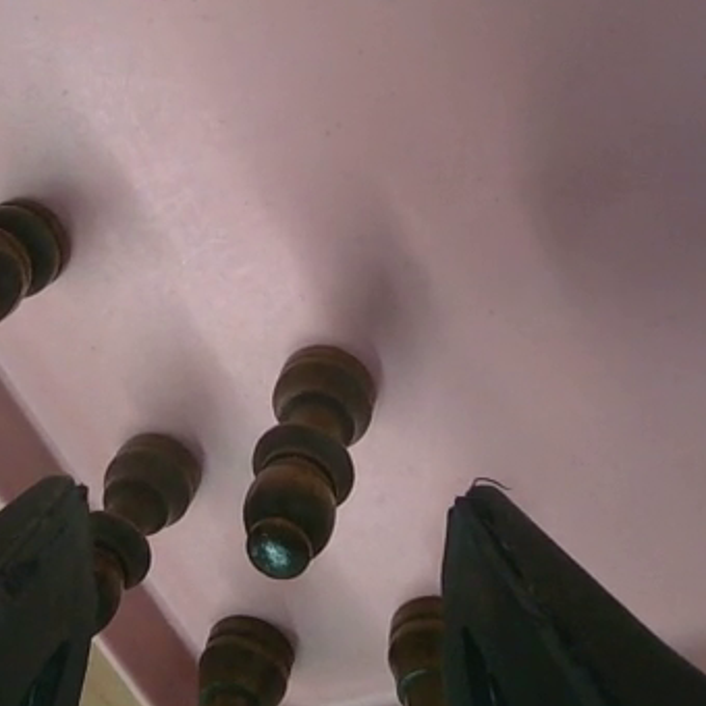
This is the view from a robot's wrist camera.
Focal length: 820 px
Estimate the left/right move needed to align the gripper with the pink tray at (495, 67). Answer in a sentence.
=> Lining my fingers up with the pink tray at (495, 67) takes a sideways move of 3.1 cm to the right.
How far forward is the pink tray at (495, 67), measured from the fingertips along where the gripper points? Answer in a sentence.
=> Counting only the direction the gripper points, the pink tray at (495, 67) is ahead of the jaw tips by 4.5 cm.
